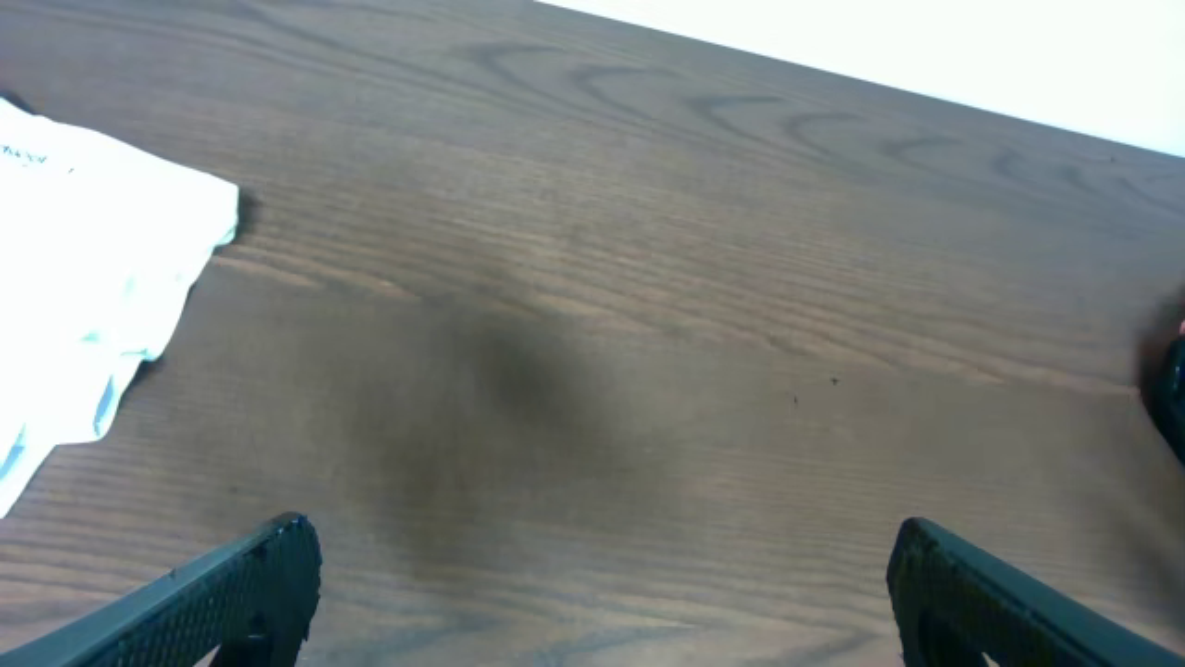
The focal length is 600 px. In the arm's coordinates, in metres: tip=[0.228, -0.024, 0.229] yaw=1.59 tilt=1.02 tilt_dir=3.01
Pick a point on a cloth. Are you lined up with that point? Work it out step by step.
Cloth: pixel (117, 219)
Spot straight below the gripper: (477, 648)
Gap right in the picture ≈ -0.219 m
Gap up in the picture ≈ 0.197 m
Picture right, in the arm's axes = (cos(yaw), sin(yaw)) = (cos(1.59), sin(1.59)) = (-0.019, 1.000)
Picture up, in the arm's axes = (-sin(yaw), cos(yaw)) = (-1.000, -0.019)
Move = gap right * picture right + gap up * picture up = -0.219 * (-0.019, 1.000) + 0.197 * (-1.000, -0.019) = (-0.193, -0.223) m
Target = tip + move = (0.228, -0.024) + (-0.193, -0.223) = (0.035, -0.247) m
Length of the move = sqrt((-0.193)^2 + (-0.223)^2) = 0.295 m
Lined up (within 0.02 m)? 0.295 >= 0.02, so no
